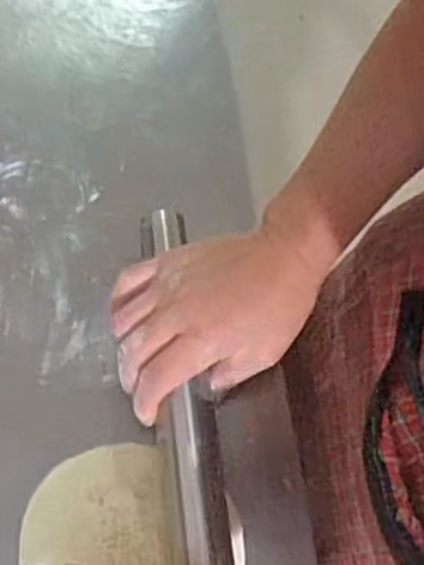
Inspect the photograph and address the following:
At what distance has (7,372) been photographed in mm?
457

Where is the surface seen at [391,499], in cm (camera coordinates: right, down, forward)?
(8.8, 10.8, 37.0)

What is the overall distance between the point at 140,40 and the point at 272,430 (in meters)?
0.323

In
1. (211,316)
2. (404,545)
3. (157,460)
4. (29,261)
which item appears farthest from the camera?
(29,261)

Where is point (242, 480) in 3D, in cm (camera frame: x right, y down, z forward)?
(2.1, 14.7, 53.6)

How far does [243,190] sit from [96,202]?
137 mm

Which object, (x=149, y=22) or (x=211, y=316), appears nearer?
(x=211, y=316)

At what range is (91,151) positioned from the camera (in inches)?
20.93

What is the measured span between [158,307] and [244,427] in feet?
0.527

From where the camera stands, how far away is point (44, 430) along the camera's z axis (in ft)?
1.473

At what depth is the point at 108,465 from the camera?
0.440 m

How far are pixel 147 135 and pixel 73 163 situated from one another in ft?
0.229

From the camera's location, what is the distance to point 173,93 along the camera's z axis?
57.2cm

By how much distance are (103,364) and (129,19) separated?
0.286m

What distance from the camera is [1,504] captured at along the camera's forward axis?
434 millimetres

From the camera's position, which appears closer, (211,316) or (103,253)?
(211,316)

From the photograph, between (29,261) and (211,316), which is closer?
(211,316)

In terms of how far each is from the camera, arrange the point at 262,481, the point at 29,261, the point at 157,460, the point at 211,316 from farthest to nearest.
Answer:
the point at 262,481 → the point at 29,261 → the point at 157,460 → the point at 211,316

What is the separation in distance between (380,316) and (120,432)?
17.4 centimetres

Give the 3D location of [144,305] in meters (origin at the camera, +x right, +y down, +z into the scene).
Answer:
(-0.040, 0.014, 0.415)

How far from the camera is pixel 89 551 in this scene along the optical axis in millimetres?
419

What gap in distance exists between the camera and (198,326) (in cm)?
39.8

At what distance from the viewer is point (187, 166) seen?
569 mm
